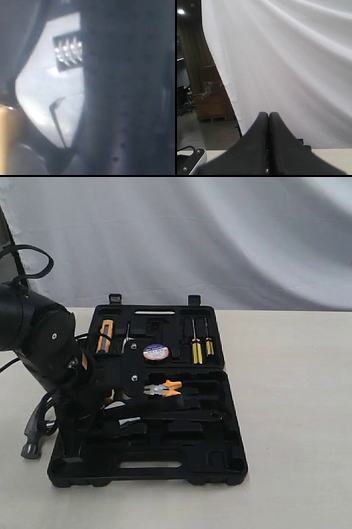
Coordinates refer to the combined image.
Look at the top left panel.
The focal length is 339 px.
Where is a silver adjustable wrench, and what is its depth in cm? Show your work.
Position in the image: (48, 93)
Opposite edges: (49, 20), (49, 141)
Apparent span = 141 - 20 = 121 px
Actual span ~ 5.4 cm
Distance from the camera = focal length * actual span / apparent span = 339 * 5.4 / 121 = 15.1 cm
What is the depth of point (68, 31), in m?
0.141
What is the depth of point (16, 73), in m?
0.151
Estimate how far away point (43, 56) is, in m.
0.146
